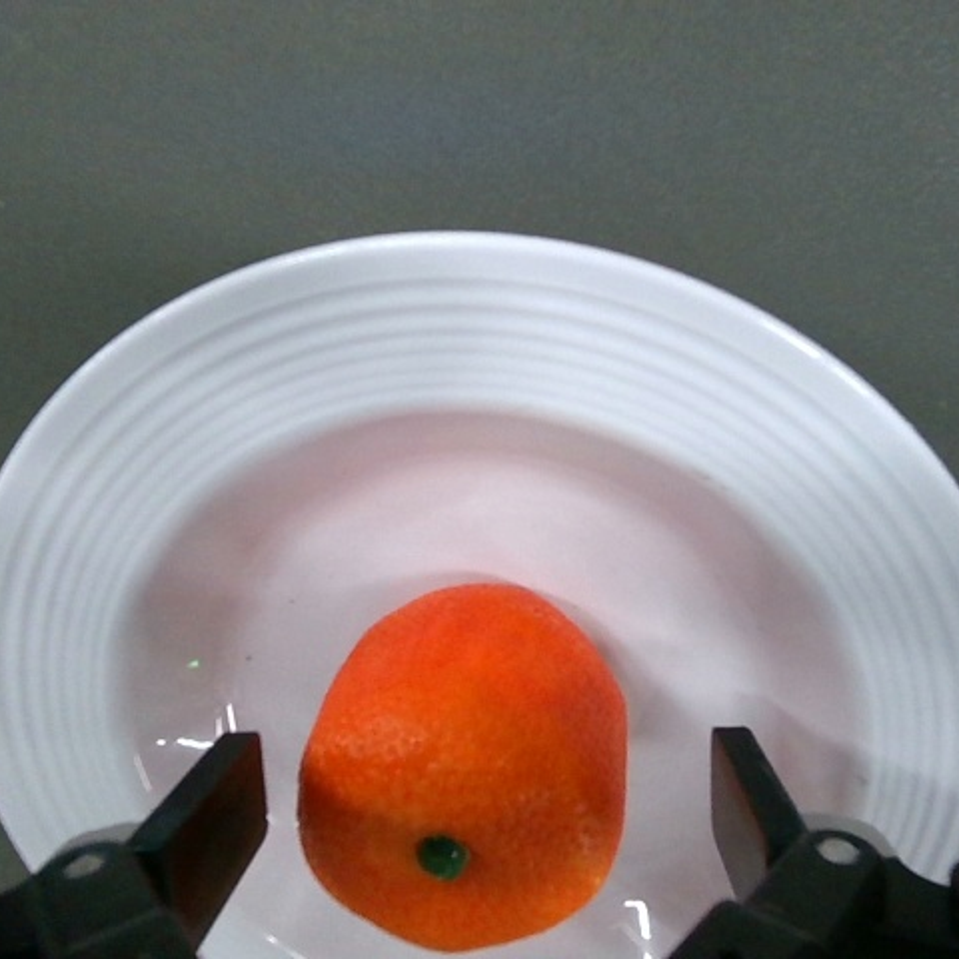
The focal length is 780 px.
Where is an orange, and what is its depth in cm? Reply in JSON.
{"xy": [464, 774], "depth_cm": 12.8}
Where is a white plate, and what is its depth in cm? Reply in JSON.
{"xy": [348, 428], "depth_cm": 14.7}
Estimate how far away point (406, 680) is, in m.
0.14
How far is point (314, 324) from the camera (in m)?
0.13
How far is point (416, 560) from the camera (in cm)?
16.2
